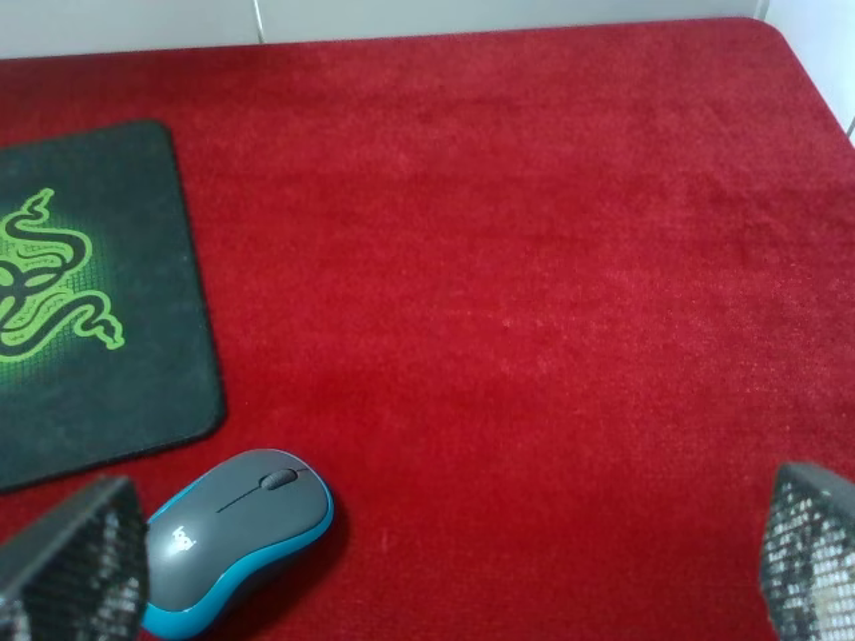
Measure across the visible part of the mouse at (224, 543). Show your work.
Actual size ≈ 5.0 cm
Endpoints: (182, 490), (251, 576)
Apparent size = sqrt((251 - 182)^2 + (576 - 490)^2) = 110 px
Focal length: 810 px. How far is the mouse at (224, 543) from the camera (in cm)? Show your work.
Depth = focal length * actual size / apparent size = 810 * 5.0 / 110 = 36.8 cm
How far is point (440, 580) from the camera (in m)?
0.367
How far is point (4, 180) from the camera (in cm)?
54.2
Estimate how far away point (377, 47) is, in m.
0.640
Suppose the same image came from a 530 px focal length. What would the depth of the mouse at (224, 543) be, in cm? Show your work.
Depth = focal length * actual size / apparent size = 530 * 5.0 / 110 = 24.1 cm
